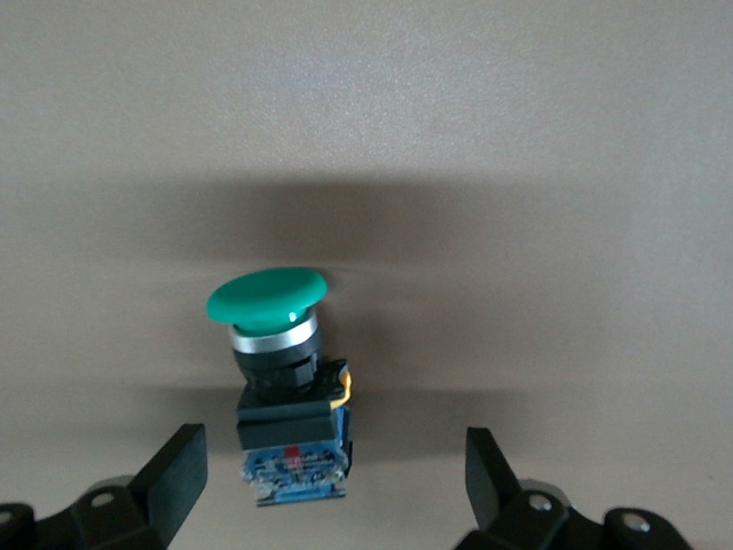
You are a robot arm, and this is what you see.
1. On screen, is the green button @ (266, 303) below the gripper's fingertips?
no
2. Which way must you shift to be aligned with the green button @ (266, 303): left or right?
left
